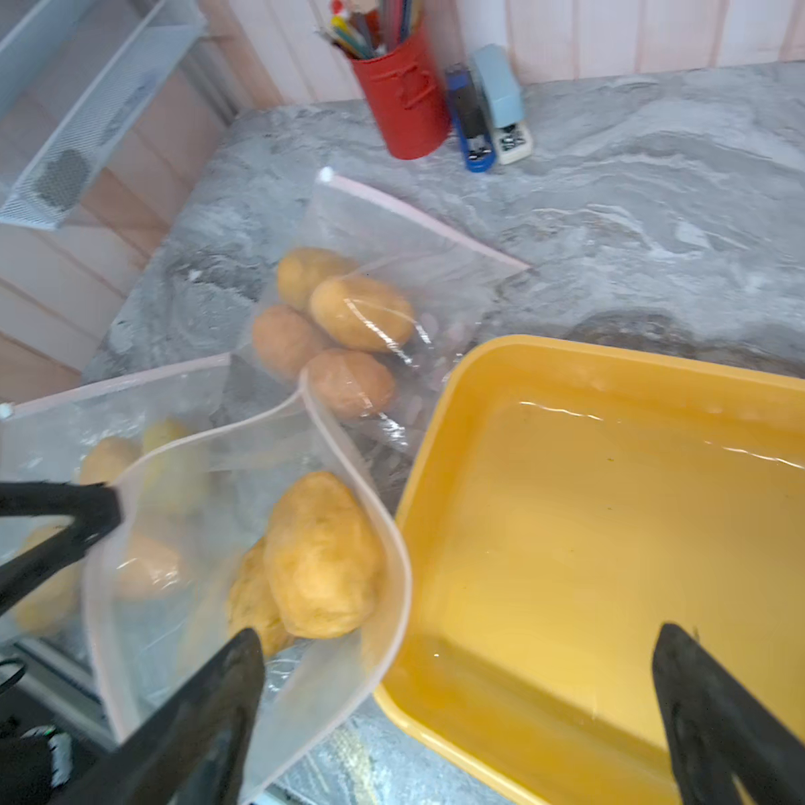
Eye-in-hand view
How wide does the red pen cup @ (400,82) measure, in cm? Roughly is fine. 8
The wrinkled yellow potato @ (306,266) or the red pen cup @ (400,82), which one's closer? wrinkled yellow potato
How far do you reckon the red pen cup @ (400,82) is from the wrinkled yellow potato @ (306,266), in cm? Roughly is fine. 23
